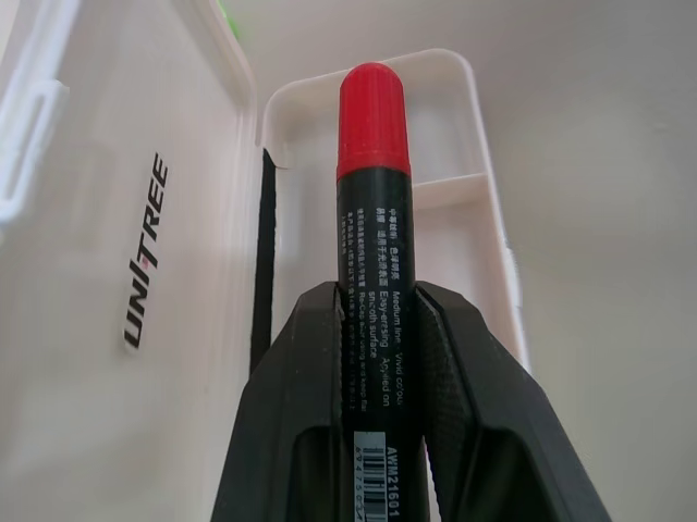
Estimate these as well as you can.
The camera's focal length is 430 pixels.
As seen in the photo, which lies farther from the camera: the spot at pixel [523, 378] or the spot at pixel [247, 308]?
spot at pixel [247, 308]
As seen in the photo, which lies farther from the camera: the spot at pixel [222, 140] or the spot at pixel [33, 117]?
spot at pixel [222, 140]
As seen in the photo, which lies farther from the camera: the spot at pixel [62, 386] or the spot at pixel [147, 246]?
spot at pixel [147, 246]
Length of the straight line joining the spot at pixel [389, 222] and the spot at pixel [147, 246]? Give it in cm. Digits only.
6.9
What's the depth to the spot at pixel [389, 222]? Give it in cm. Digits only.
9.3
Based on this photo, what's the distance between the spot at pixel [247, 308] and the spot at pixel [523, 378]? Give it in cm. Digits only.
11.9
